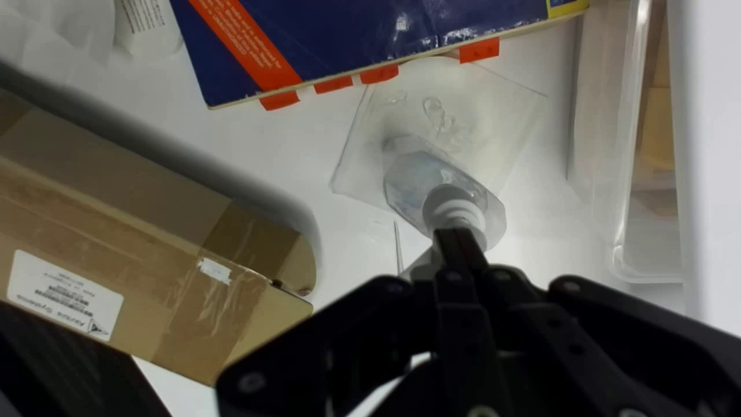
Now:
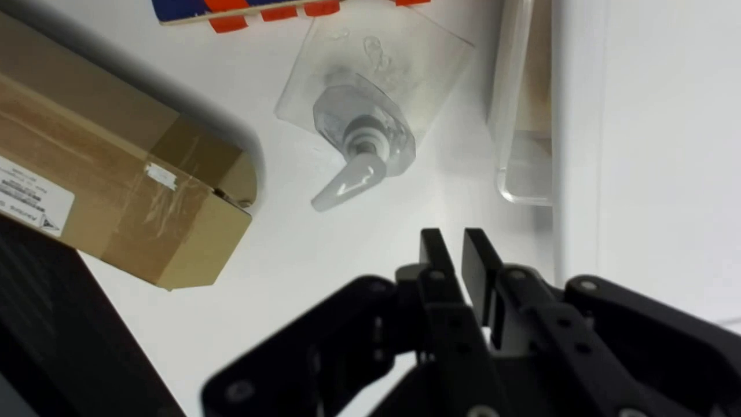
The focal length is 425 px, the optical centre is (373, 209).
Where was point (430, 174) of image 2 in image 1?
[506, 238]
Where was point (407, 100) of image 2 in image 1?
[474, 161]
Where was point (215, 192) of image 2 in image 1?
[273, 284]
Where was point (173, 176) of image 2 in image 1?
[228, 270]
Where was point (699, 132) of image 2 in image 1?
out of view
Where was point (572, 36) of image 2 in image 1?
[704, 83]
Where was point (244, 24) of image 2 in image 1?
[296, 99]
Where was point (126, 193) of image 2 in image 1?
[177, 291]
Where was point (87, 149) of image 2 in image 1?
[136, 248]
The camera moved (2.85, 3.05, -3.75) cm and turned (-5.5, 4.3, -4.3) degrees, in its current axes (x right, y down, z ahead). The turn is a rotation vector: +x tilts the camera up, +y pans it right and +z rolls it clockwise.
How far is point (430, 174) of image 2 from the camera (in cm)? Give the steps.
In image 1: (506, 238)
Lens distortion: small
Without the rotation = (506, 238) rotated by (5.5, -4.3, 4.3) degrees = (470, 205)
Parallax in x = 470 - 430 = 40 px
Pixels from centre = 470 - 373 = 97 px
Depth = (focal length * move right - pixels from centre * move ahead) / parallax = (425 * 2.85 - 97 * (-3.75)) / 40 = (1211.25 - (-363.75)) / 40 = 1575 / 40 = 39.4 cm
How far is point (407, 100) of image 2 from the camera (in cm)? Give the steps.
In image 1: (474, 161)
Lens distortion: small
Without the rotation = (474, 161) rotated by (5.5, -4.3, 4.3) degrees = (447, 127)
Parallax in x = 447 - 407 = 40 px
Pixels from centre = 447 - 373 = 74 px
Depth = (focal length * move right - pixels from centre * move ahead) / parallax = (425 * 2.85 - 74 * (-3.75)) / 40 = (1211.25 - (-277.5)) / 40 = 1488.75 / 40 = 37.2 cm
